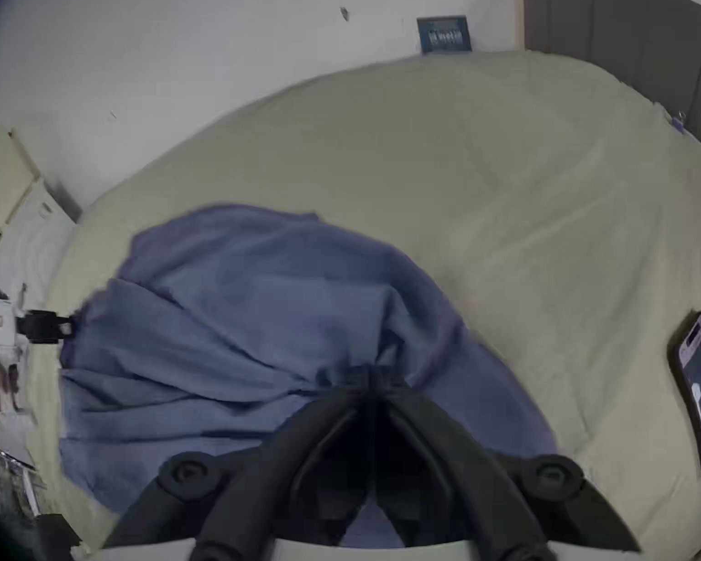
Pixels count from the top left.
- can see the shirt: yes
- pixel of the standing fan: not in the image
